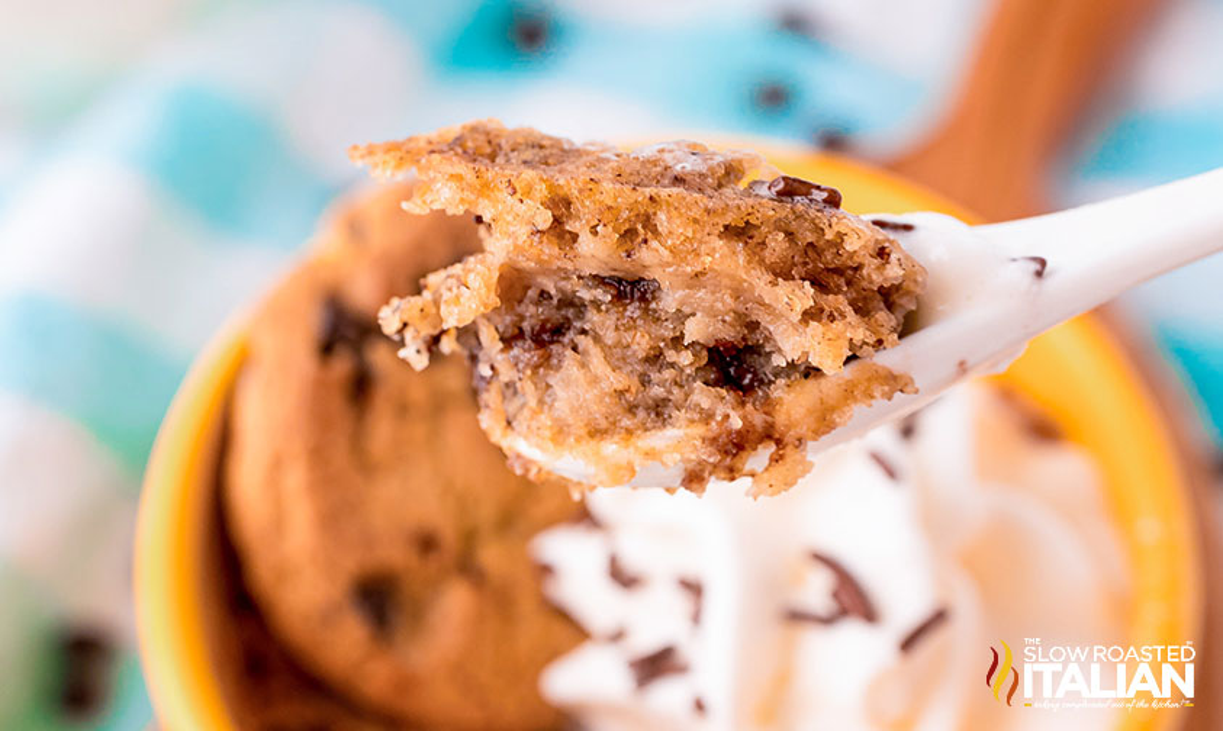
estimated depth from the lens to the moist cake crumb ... 12 cm
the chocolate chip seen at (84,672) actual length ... 1 cm
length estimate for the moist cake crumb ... 4 cm
